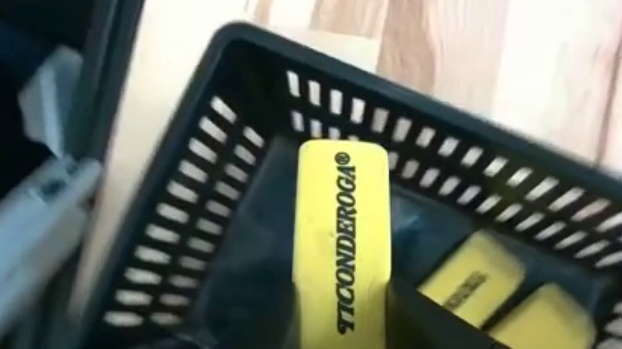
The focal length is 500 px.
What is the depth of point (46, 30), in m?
0.202
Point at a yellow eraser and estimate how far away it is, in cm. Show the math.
Position in the image: (342, 225)
Endpoints: (294, 270), (389, 270)
Apparent span = 389 - 294 = 95 px
Real span ≈ 2.0 cm
Depth = focal length × real span / apparent span = 500 × 2.0 / 95 = 10.5 cm
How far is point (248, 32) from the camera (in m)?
0.134
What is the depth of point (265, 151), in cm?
18.1
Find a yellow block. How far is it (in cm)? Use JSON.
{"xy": [548, 331], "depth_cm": 15.7}
